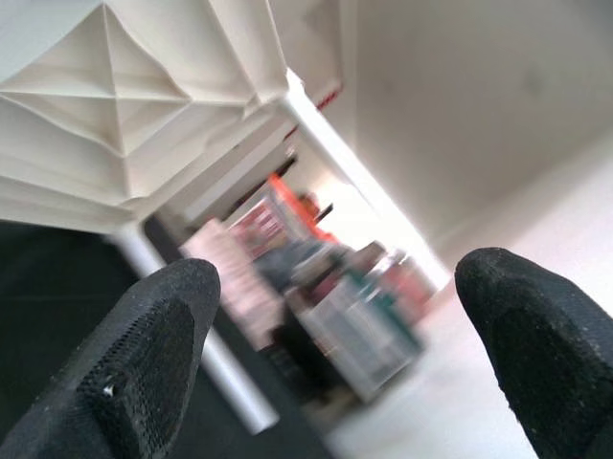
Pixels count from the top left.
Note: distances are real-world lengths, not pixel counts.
Query: how far the point at (551, 397) from the point at (160, 388)
Result: Around 6.7 centimetres.
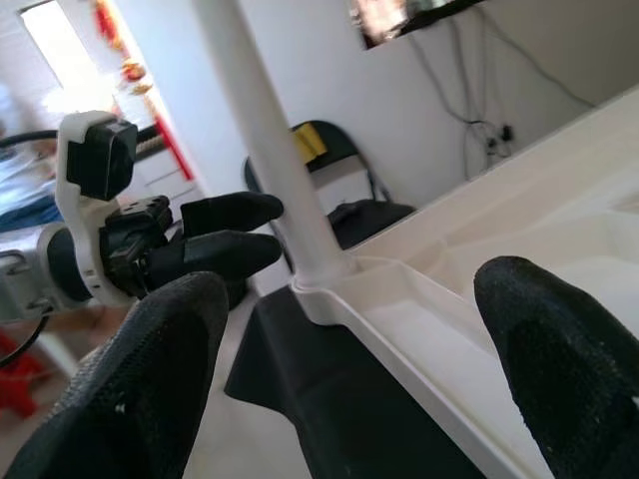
Query: how far the point at (514, 172) from the point at (215, 322)
Result: Around 31.4 centimetres.
